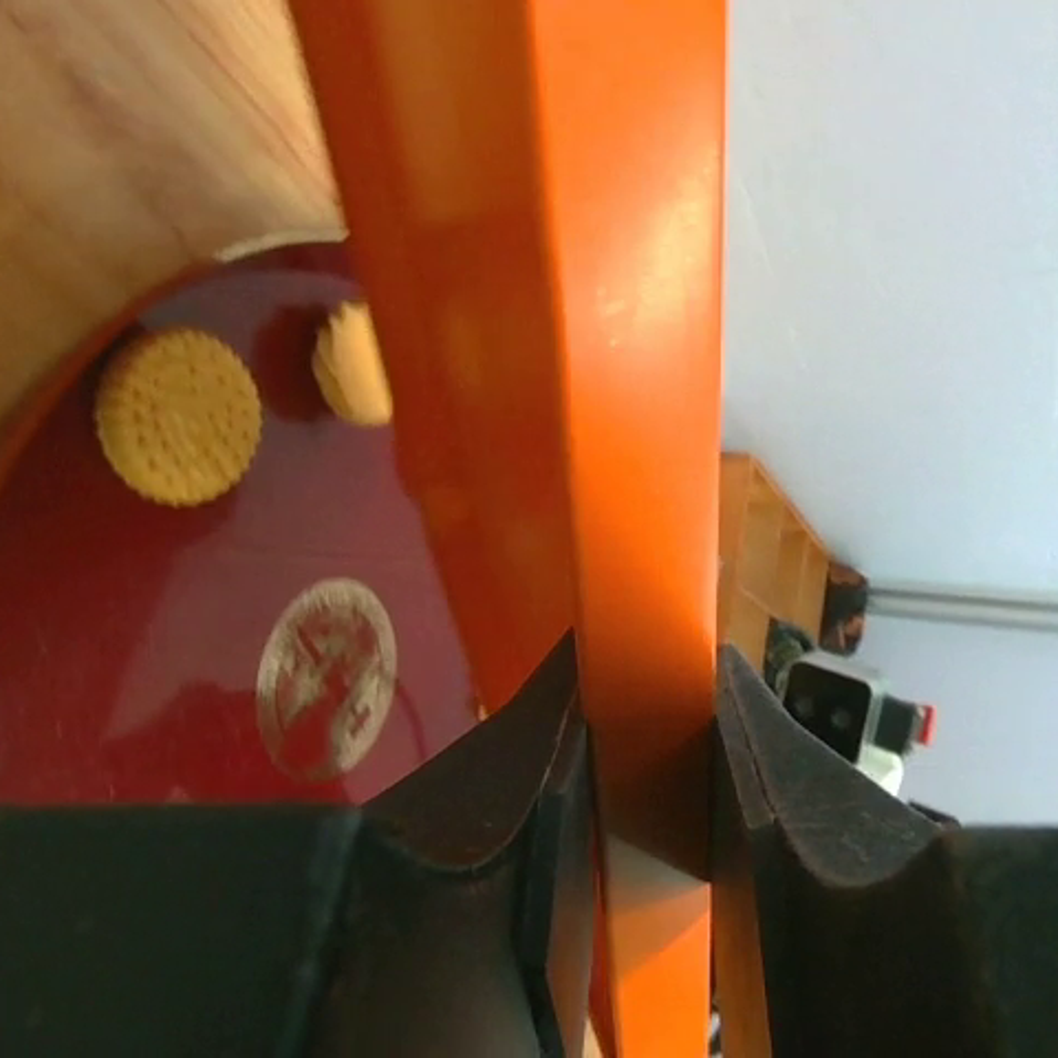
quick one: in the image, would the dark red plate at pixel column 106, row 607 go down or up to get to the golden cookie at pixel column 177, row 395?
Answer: up
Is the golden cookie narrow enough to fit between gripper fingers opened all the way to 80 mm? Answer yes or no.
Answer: Yes.
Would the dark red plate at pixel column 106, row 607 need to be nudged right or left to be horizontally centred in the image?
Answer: right
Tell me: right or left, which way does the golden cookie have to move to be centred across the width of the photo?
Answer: right
